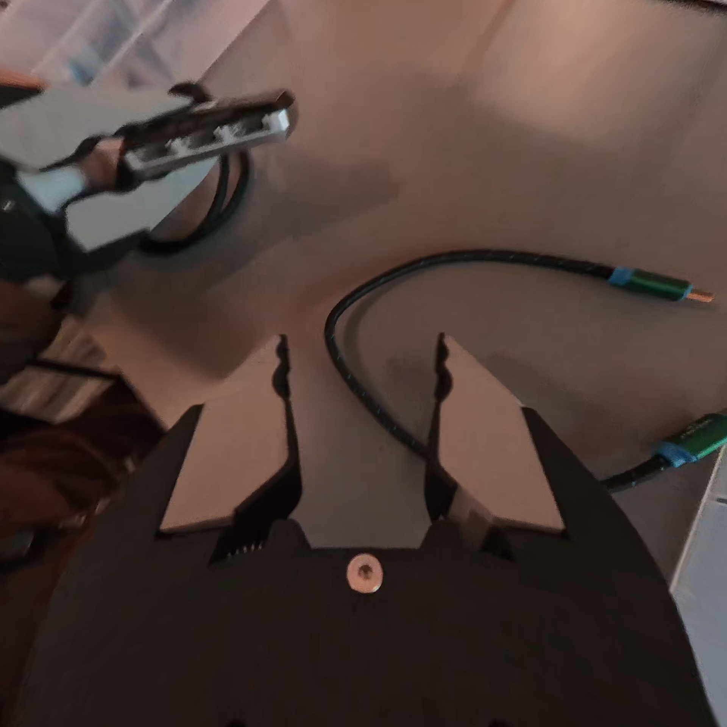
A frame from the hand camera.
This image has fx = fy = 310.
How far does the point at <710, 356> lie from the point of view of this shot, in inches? ~6.4 inches.
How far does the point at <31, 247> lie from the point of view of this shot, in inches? ~7.2 inches.
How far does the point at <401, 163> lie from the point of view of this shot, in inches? ~9.0 inches.
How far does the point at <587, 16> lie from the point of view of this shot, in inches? ~8.6 inches.
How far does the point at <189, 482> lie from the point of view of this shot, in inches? ~2.7 inches.
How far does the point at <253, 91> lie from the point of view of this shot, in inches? ~11.0 inches.
